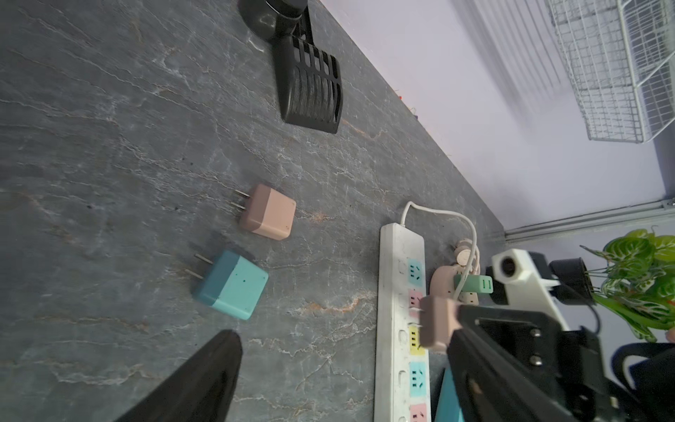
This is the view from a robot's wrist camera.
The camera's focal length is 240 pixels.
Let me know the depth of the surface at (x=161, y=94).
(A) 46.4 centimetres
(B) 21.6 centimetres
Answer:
B
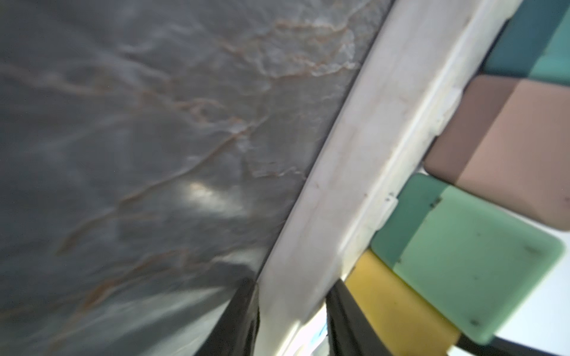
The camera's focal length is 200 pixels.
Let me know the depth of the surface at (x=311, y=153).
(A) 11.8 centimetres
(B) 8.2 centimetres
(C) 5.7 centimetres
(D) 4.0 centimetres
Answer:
B
